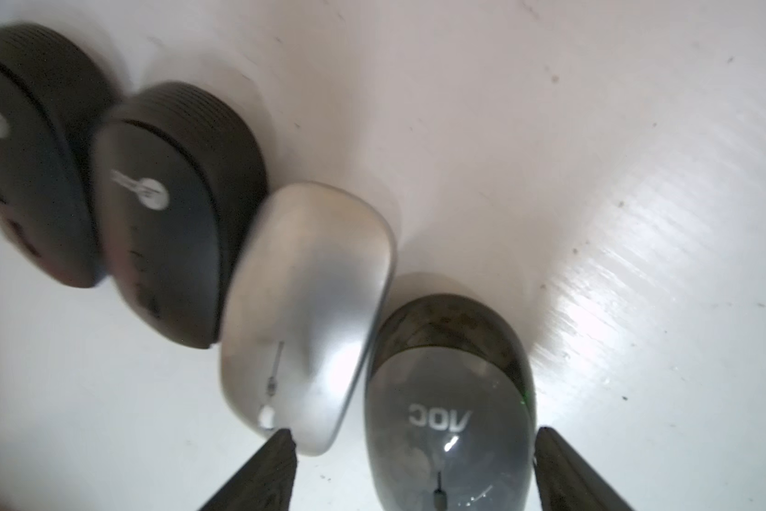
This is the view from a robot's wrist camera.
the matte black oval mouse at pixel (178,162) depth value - 98 millimeters
